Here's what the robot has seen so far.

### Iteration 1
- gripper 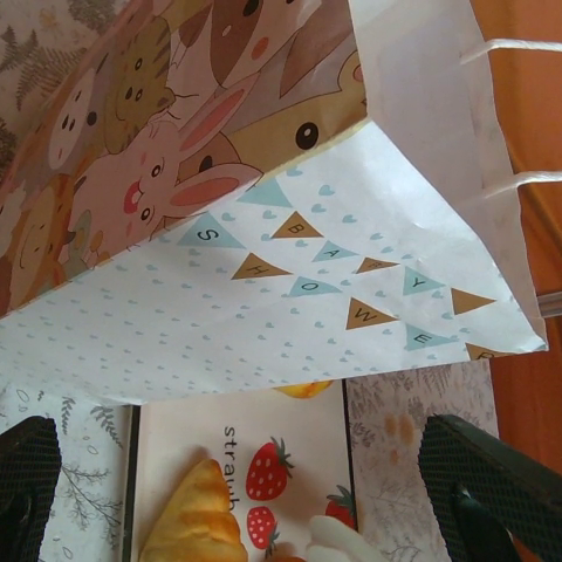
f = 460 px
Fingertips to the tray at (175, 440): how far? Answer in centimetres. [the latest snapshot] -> 26.7

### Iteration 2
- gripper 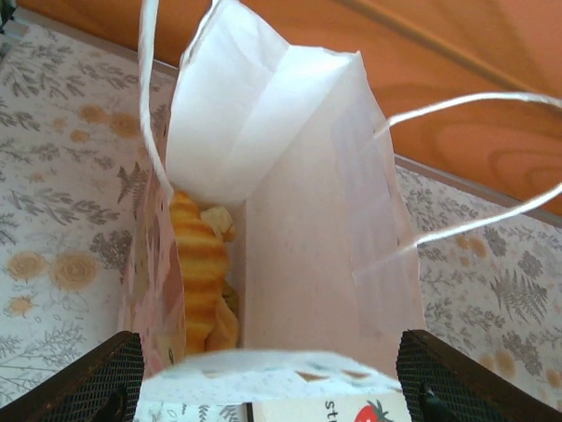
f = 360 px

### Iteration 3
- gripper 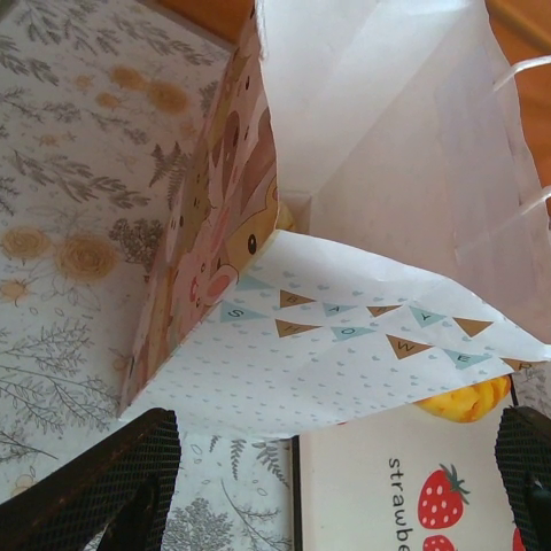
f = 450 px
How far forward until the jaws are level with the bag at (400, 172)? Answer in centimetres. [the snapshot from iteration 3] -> 21.7
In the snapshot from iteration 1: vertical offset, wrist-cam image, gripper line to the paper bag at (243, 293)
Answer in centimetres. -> 0.5 up
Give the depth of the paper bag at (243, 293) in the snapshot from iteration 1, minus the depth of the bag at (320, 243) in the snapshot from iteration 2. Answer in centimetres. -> -12.4
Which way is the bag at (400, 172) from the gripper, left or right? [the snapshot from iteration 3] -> right
